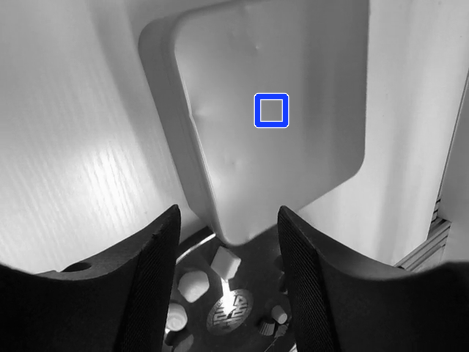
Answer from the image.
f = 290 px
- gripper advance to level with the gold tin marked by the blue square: 4.0 in
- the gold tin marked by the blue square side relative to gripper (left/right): Right
